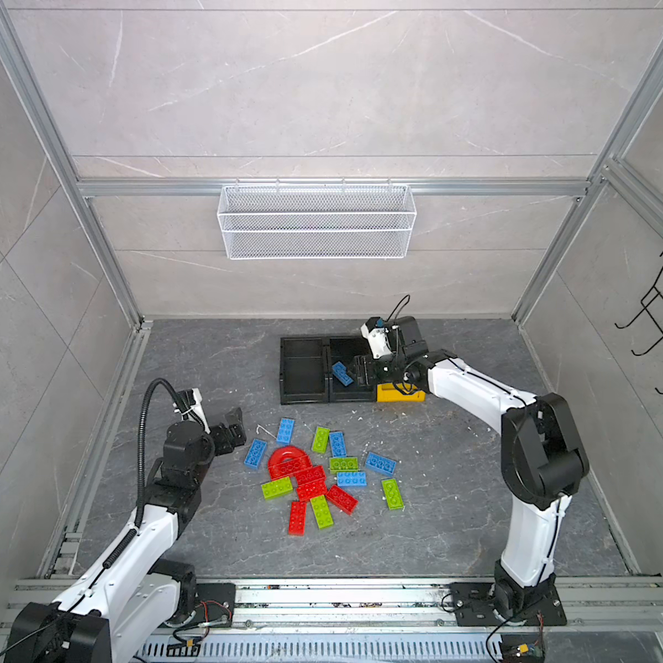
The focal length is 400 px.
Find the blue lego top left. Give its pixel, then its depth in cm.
(285, 436), 95.8 cm
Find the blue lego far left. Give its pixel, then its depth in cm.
(254, 454), 93.1 cm
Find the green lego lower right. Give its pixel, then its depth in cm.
(393, 497), 87.7 cm
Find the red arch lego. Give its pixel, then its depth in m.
(283, 462), 0.923 m
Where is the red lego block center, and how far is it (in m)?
(310, 482), 0.888 m
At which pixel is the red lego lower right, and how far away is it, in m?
(335, 495), 0.866 m
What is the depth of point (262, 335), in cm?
119.2
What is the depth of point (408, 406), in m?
1.033
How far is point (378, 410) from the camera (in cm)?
102.7
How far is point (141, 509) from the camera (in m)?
0.566
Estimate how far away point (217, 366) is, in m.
1.116
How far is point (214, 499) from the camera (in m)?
0.882
